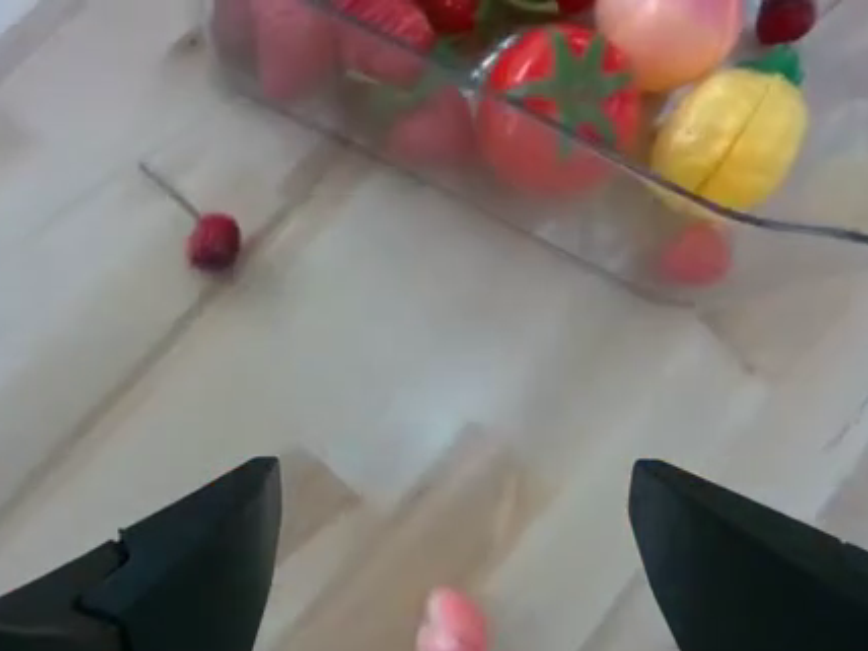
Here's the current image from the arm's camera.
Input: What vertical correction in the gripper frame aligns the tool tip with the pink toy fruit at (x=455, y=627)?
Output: 102 mm down.
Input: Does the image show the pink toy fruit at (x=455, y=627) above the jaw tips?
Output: No.
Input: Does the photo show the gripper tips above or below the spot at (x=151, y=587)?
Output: Above.
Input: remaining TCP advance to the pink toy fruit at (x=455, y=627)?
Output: 82 mm.
